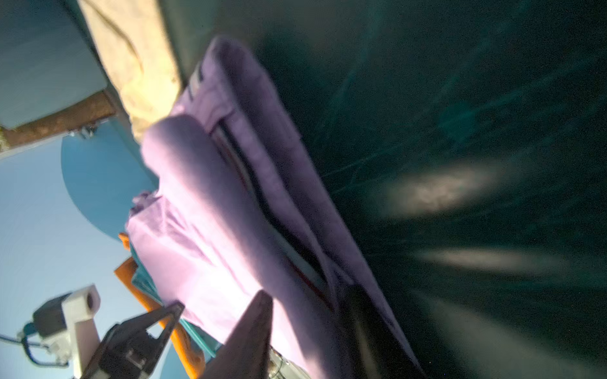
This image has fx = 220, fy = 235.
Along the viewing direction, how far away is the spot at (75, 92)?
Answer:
30.0 cm.
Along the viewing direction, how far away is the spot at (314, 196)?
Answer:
9.1 cm.
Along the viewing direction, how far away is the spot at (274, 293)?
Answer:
8.7 cm.
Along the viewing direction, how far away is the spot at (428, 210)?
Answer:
6.5 cm.
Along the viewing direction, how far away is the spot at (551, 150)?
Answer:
4.2 cm.
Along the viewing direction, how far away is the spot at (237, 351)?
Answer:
6.2 cm.
